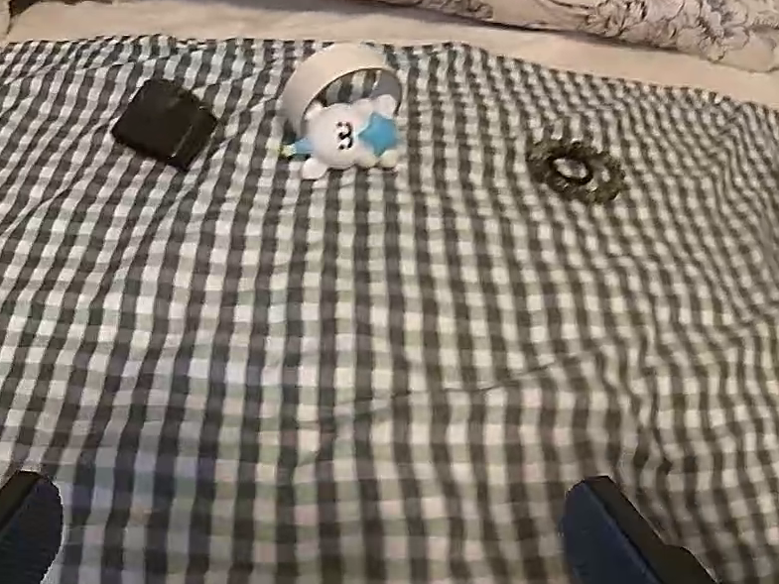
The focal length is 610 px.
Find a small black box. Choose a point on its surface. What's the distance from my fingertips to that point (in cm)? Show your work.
Where the fingertips would meet: at (310, 464), depth ~ 13.1 cm
Small black box: at (164, 120), depth ~ 40.5 cm
Ahead = object depth - fingertip depth = 40.5 - 13.1 = 27.4 cm
Right of the fingertips ~ -10.3 cm
Down from the fingertips ~ -16.4 cm
Straight-line distance = sqrt(ahead**2 + right**2 + down**2) = sqrt(27.4**2 + (-10.3)**2 + (-16.4)**2) = 33.6 cm
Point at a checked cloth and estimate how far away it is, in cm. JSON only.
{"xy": [335, 381], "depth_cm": 30.3}
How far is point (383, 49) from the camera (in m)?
0.526
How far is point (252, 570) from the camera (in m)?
0.234
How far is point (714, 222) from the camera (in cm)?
40.0
